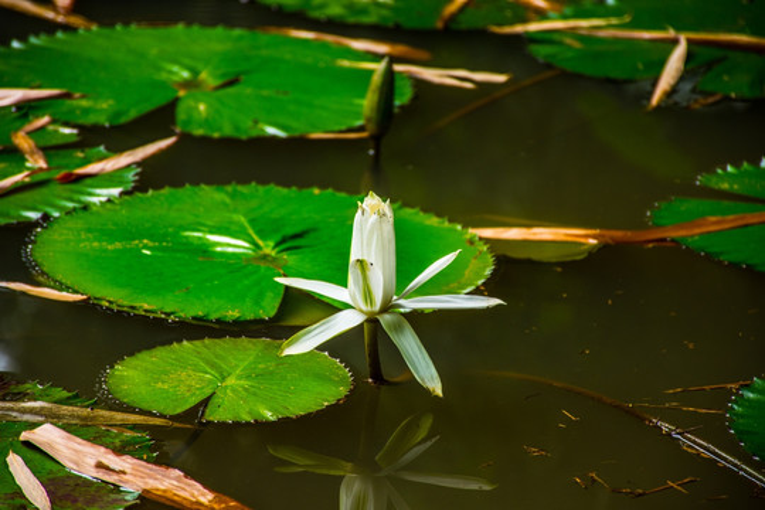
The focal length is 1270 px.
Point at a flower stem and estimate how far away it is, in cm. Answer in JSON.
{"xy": [373, 353], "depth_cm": 69.5}
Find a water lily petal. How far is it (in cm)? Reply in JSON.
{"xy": [445, 302], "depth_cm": 68.2}
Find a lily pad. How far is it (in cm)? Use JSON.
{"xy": [234, 248], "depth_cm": 80.1}
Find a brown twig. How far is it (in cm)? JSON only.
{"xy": [492, 98], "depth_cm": 111.7}
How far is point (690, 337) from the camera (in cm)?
76.6
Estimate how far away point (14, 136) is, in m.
0.94
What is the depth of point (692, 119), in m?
1.08
